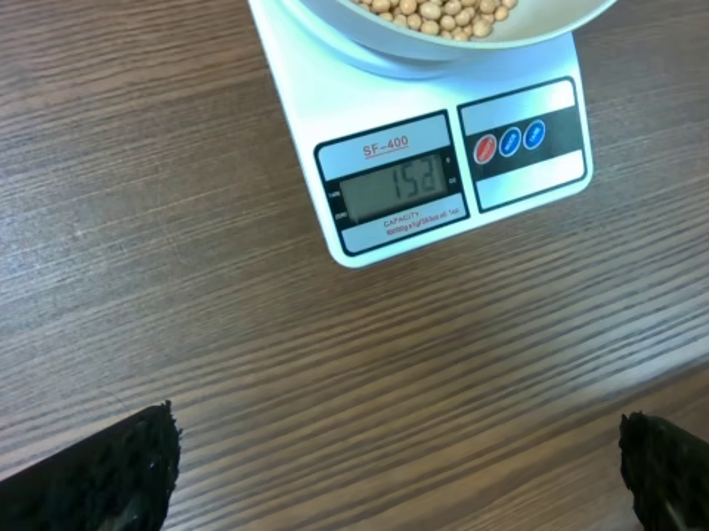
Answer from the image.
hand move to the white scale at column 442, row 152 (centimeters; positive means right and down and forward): (+1.5, -1.9, +16.6)
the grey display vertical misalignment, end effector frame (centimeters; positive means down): -0.6
